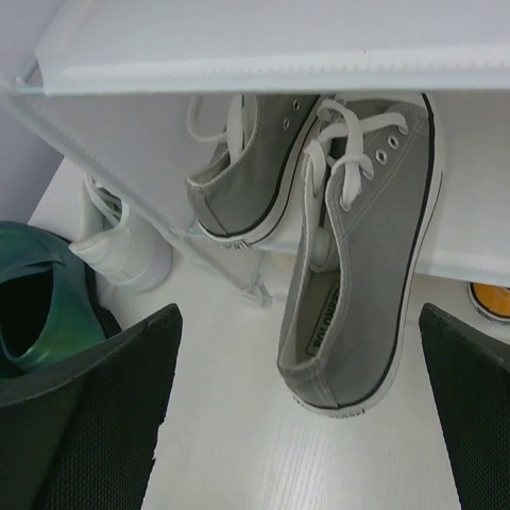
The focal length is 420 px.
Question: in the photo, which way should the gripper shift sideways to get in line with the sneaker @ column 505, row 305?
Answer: Right.

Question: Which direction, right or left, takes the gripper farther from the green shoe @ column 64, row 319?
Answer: Right.

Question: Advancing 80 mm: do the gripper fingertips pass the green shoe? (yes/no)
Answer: No.

